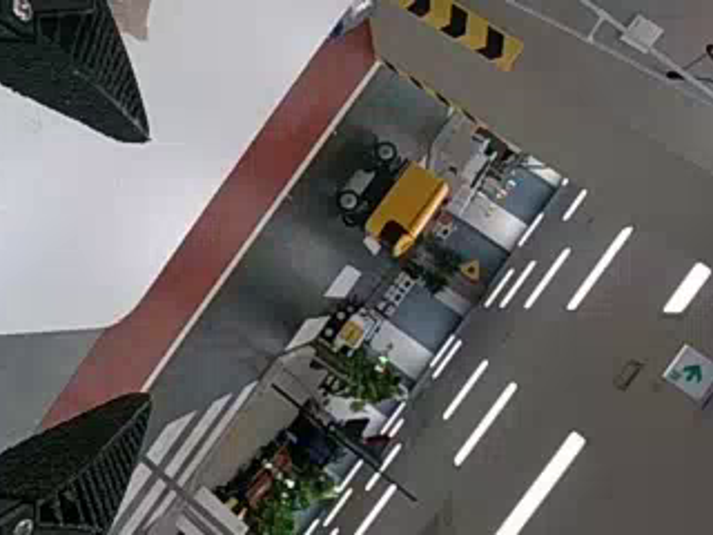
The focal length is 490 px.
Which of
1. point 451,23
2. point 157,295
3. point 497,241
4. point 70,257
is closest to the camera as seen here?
point 70,257

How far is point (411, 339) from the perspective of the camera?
1521.4 cm

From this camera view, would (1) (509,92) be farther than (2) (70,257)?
Yes

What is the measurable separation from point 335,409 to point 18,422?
28.549 ft

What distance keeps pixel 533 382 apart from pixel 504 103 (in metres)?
4.130

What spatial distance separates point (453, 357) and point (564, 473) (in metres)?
8.551

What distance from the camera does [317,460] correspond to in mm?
12888

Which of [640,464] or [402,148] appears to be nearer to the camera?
[640,464]

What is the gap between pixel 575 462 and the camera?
3.632 m

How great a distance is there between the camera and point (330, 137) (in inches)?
126.17

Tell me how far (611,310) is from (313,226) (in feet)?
10.504

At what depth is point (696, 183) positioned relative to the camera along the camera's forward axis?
2.044 metres

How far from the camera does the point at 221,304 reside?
134.67 inches

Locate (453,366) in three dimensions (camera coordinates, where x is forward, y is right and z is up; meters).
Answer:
(11.445, 2.265, -2.332)

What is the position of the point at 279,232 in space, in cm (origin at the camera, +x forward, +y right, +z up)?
(352.7, -56.5, 25.2)

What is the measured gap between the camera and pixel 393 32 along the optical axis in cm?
250.8

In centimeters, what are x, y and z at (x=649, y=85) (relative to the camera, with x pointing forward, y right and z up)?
(198.3, 119.2, 74.0)

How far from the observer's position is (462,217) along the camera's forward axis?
45.973 feet

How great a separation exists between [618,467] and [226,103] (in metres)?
3.499

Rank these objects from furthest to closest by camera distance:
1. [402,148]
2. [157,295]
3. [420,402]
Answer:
[420,402], [402,148], [157,295]

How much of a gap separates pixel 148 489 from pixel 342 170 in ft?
12.095

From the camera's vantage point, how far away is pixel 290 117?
2.511 metres

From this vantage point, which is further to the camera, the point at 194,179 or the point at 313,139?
the point at 313,139
